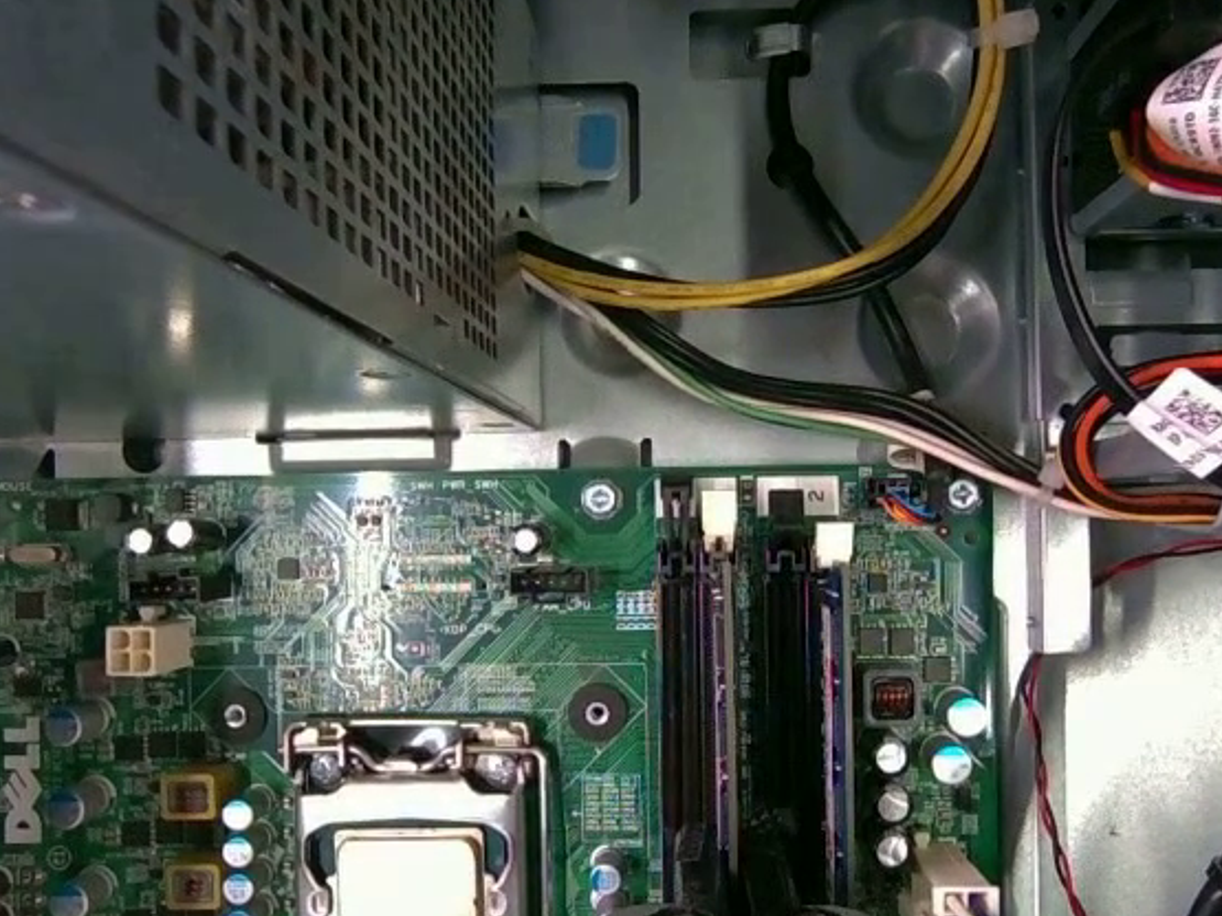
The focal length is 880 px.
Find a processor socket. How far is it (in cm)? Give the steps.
Pixel: (406, 884)
Edge pixels: (300, 867), (548, 851)
Size in the image = sqrt((548 - 300)**2 + (867 - 851)**2) = 249 px
Actual size ~ 4.9 cm
Distance = focal length * actual size / size in the image = 880 * 4.9 / 249 = 17.3 cm
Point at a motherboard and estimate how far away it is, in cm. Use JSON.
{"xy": [415, 595], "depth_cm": 17.8}
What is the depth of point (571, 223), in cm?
18.9
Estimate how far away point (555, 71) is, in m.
0.189
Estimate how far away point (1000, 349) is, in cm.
18.2
